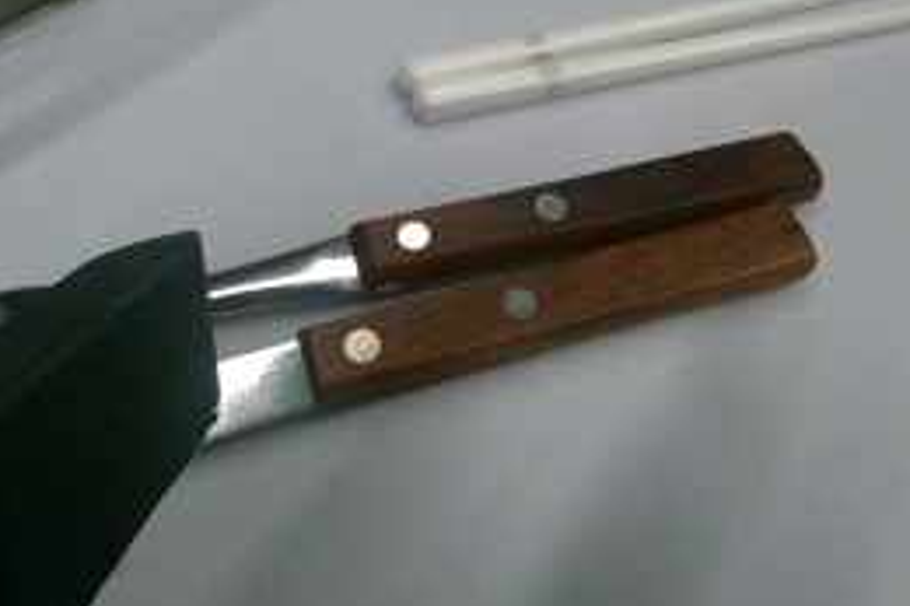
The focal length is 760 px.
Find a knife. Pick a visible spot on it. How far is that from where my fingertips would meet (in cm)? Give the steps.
Where the fingertips would meet: pixel (575, 257), depth ≈ 11.4 cm
Knife: pixel (393, 348), depth ≈ 12.7 cm
Ahead = object depth - fingertip depth = 12.7 - 11.4 = 1.3 cm
Right of the fingertips ≈ -2.9 cm
Down from the fingertips ≈ 1.6 cm
Straight-line distance = sqrt(ahead^2 + right^2 + down^2) = sqrt(1.3^2 + (-2.9)^2 + 1.6^2) = 3.6 cm
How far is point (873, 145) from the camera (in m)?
0.18
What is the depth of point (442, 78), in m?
0.17
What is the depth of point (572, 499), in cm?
12.6
